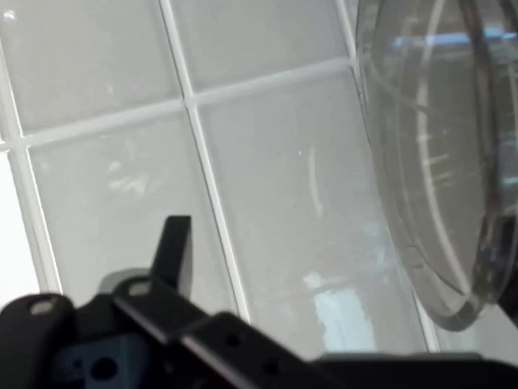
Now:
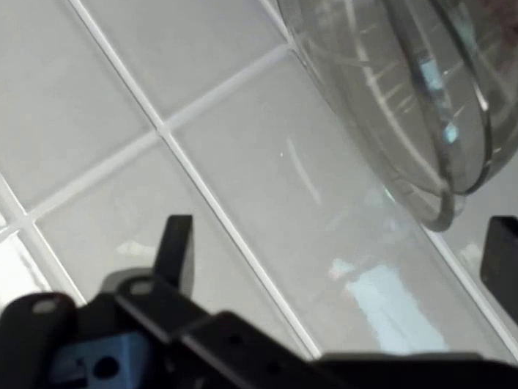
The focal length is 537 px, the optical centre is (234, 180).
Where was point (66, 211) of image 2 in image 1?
[63, 147]
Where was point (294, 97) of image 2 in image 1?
[334, 116]
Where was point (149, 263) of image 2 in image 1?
[127, 230]
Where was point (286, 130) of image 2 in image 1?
[313, 147]
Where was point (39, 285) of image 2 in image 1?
[10, 212]
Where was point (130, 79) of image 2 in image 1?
[175, 38]
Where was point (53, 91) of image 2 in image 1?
[93, 21]
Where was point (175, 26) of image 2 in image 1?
out of view
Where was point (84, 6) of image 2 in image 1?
out of view
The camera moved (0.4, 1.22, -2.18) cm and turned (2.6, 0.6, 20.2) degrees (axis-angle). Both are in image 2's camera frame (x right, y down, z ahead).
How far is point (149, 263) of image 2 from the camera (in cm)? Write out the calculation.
Match in image 1: (127, 230)
Lens distortion: small
Corrected for the turn = (127, 230) rotated by (-2.6, -0.6, -20.2) degrees = (149, 290)
Parallax in y = 290 - 263 = 27 px
Pixels from centre = 290 - 180 = 110 px
Depth = (focal length * move down - pixels from centre * move ahead) / parallax = (537 * 1.22 - 110 * (-2.18)) / 27 = (655.14 - (-239.8)) / 27 = 894.94 / 27 = 33.1 cm
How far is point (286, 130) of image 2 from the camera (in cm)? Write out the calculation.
Match in image 1: (313, 147)
Lens distortion: small
Corrected for the turn = (313, 147) rotated by (-2.6, -0.6, -20.2) degrees = (295, 147)
Parallax in y = 147 - 130 = 17 px
Pixels from centre = 147 - 180 = -33 px
Depth = (focal length * move down - pixels from centre * move ahead) / parallax = (537 * 1.22 - (-33) * (-2.18)) / 17 = (655.14 - 71.94) / 17 = 583.2 / 17 = 34.3 cm
